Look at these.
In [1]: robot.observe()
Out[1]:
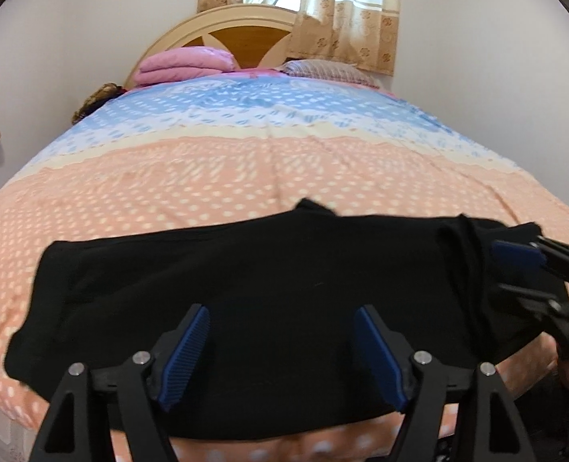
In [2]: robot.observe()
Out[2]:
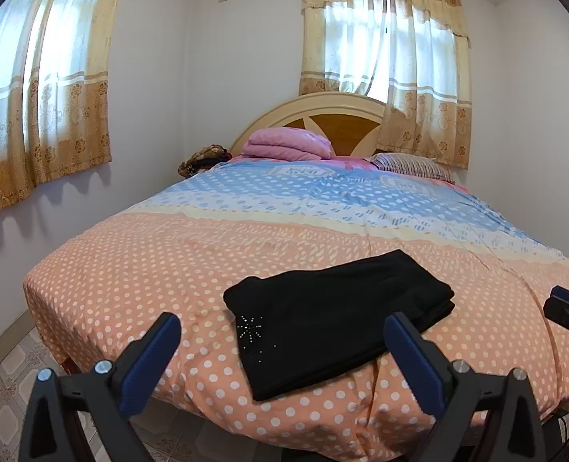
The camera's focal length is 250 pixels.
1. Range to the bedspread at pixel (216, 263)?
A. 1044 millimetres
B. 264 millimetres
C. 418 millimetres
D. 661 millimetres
C.
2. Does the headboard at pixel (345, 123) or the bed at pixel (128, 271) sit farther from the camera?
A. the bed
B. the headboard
B.
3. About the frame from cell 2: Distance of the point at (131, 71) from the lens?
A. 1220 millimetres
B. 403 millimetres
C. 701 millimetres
A.
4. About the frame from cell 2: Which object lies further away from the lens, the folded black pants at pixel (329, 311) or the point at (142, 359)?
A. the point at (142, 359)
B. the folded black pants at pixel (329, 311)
B.
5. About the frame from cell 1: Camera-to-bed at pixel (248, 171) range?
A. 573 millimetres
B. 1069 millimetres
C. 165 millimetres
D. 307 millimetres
D.
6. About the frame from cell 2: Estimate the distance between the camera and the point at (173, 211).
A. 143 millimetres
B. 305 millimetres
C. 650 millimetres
C.
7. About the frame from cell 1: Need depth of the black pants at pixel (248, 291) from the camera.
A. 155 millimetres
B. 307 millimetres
A.
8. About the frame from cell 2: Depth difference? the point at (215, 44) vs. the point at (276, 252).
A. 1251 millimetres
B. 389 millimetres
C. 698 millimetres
A.
